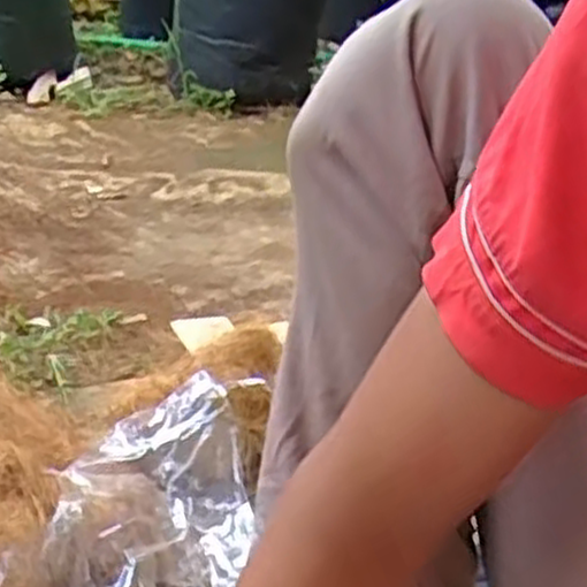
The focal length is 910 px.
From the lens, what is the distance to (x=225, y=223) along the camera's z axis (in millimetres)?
1388

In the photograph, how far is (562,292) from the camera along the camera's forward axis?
0.310 meters

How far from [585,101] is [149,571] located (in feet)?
1.601

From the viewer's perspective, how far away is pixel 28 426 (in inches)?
29.94

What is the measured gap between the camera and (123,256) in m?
1.250

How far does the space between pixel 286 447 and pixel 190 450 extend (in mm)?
256

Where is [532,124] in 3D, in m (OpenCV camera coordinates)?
(0.081, -0.057, 0.313)

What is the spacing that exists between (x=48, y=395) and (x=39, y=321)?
0.153 metres

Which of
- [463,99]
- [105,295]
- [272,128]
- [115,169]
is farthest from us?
[272,128]

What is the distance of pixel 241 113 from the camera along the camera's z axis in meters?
1.861

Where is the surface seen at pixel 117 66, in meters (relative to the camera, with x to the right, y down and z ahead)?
(-0.388, -0.502, 2.019)

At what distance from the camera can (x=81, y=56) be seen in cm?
200.9

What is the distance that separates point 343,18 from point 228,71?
22.30 inches

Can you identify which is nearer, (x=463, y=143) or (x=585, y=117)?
(x=585, y=117)

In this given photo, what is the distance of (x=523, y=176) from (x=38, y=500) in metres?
0.450

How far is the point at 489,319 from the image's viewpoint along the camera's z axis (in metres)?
0.325

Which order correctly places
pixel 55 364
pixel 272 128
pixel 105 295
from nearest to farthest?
1. pixel 55 364
2. pixel 105 295
3. pixel 272 128

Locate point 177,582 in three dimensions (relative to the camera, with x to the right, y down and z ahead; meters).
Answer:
(-0.087, 0.219, 0.679)

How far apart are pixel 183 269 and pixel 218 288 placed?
65 millimetres

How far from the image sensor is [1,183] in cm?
141.7

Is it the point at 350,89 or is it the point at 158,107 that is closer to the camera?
the point at 350,89

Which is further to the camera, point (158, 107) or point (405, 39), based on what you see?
point (158, 107)

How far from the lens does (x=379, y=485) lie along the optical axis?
1.206 ft
